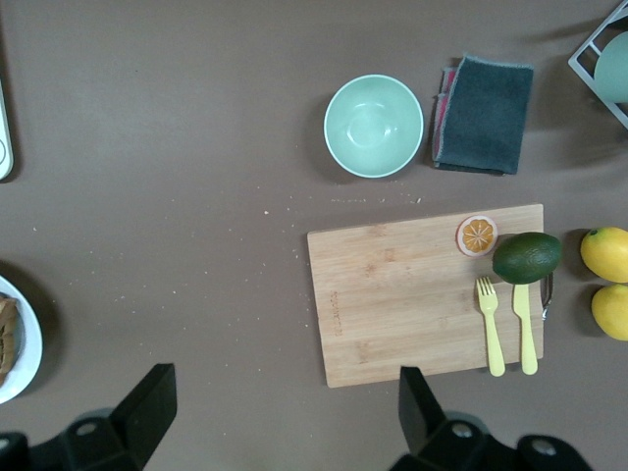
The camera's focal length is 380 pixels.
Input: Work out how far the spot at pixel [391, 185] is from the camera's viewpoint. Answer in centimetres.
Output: In camera coordinates, the spot at pixel [391, 185] has a depth of 52.1 cm.
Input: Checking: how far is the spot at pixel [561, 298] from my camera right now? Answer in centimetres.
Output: Looking through the camera, the spot at pixel [561, 298] is about 55.9 cm away.
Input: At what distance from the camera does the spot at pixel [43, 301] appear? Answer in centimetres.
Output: The image puts the spot at pixel [43, 301] at a depth of 54.1 cm.
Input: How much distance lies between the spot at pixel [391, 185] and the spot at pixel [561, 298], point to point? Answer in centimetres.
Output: The distance separating the spot at pixel [391, 185] and the spot at pixel [561, 298] is roughly 31.0 cm.
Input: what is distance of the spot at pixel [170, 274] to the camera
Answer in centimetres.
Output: Relative to the camera, the spot at pixel [170, 274] sits at a depth of 53.7 cm.
